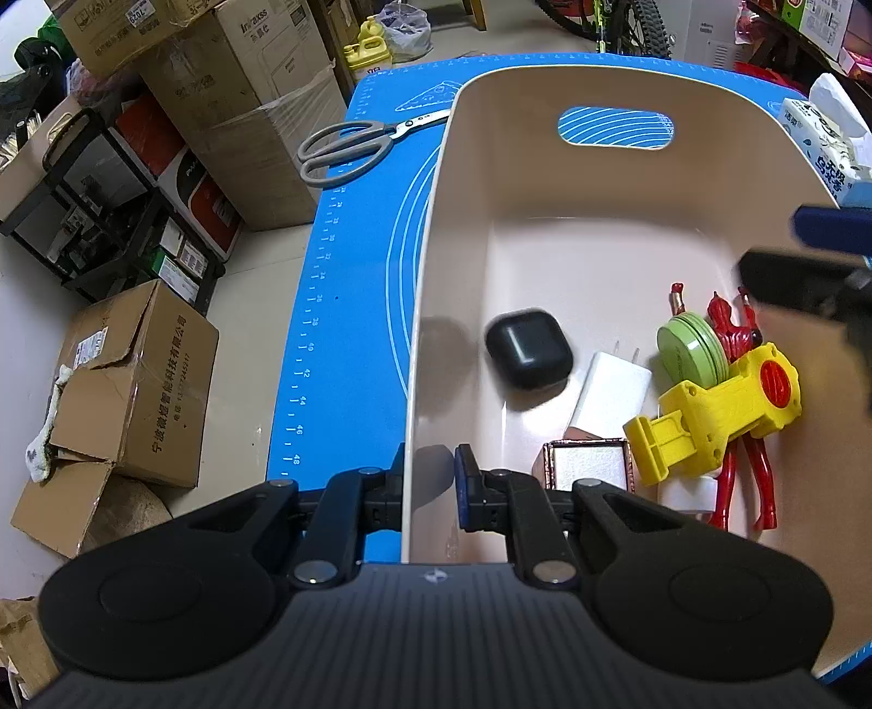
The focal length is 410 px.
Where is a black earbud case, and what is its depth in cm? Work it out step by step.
Pixel: (527, 349)
Opposite edges: (516, 311), (542, 389)
Size in the image = √((542 − 516)² + (389 − 311)²) = 82 px
Real size ≈ 4.6 cm
Depth = focal length × real size / size in the image = 410 × 4.6 / 82 = 23.0 cm
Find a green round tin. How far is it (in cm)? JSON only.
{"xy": [691, 349], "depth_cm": 17.2}
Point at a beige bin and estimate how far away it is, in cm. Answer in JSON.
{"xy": [436, 229], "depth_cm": 14.7}
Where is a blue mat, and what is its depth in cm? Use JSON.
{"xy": [355, 262], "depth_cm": 29.5}
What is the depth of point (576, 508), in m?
0.09
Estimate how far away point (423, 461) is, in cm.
12.0
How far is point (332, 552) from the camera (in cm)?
6.6
